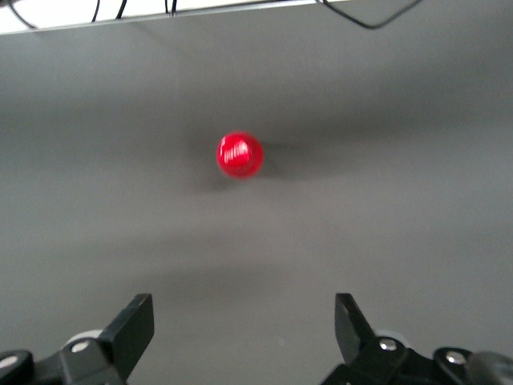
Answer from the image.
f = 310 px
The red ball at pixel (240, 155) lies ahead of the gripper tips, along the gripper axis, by 145 mm.
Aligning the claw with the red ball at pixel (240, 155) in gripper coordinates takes 9 mm to the left and 71 mm up.
